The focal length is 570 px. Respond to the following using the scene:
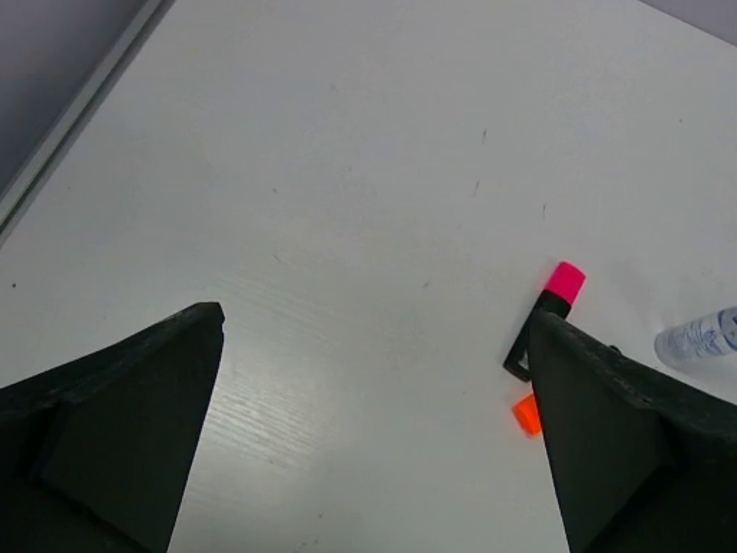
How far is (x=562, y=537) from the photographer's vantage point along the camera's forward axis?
0.396 m

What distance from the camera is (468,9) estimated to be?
1.786 feet

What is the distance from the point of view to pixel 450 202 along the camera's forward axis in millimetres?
468

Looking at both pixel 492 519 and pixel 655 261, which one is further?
pixel 655 261

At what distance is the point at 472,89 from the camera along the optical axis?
512 millimetres

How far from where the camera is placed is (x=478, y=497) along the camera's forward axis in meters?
0.395

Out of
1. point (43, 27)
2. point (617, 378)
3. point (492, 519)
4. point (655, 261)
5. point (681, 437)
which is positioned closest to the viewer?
point (681, 437)

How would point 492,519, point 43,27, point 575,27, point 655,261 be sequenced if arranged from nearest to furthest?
1. point 492,519
2. point 43,27
3. point 655,261
4. point 575,27

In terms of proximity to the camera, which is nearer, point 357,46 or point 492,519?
point 492,519

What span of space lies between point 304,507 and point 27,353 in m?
0.205

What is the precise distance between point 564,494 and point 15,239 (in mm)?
402

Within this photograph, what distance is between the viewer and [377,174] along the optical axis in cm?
46.4

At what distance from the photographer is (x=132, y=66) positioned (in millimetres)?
454

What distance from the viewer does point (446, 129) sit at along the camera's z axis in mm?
491

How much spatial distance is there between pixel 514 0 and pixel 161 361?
57.2 centimetres

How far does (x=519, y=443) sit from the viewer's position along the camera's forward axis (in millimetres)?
413

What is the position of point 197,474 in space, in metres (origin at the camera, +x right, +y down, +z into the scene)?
(-0.109, 0.126, 0.367)

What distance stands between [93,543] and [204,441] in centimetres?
29.6

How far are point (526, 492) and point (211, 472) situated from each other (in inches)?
8.62

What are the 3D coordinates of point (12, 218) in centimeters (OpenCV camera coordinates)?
(-25.0, -4.1, 40.3)

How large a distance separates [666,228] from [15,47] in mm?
552

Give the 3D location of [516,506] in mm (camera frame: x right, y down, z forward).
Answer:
(105, 163, 398)

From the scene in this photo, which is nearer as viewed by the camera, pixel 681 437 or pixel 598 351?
pixel 681 437
